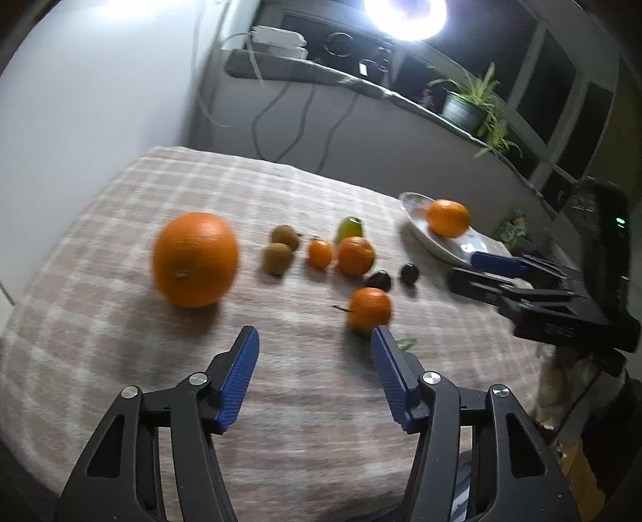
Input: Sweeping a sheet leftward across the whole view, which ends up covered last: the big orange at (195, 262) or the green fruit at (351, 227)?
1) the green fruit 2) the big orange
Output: 2
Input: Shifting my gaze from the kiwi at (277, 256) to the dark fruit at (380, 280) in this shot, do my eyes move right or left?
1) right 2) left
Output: 1
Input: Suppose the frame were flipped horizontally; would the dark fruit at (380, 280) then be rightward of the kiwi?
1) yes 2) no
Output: 2
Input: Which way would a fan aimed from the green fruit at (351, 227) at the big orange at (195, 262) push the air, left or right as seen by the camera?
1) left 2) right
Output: 1
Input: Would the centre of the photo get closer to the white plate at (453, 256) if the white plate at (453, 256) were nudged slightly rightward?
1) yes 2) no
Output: 2
